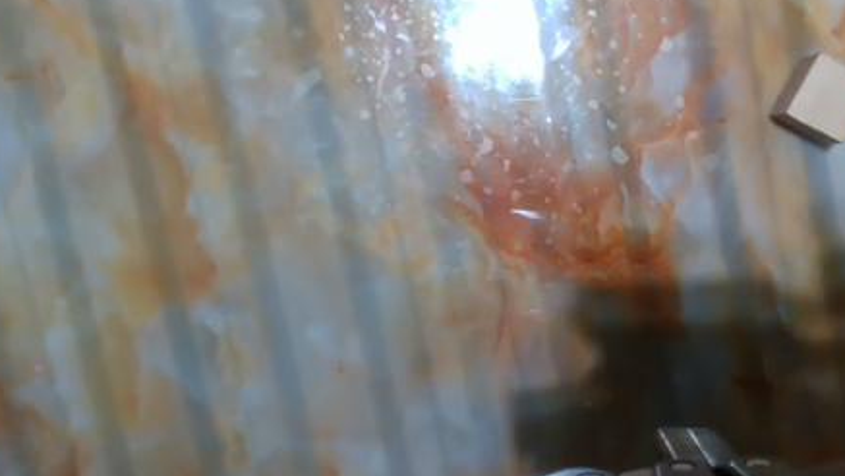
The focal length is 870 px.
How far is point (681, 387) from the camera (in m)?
0.434
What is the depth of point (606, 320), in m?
0.430
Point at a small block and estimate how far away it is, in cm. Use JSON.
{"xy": [828, 89], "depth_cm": 38.9}
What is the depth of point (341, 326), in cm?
42.8
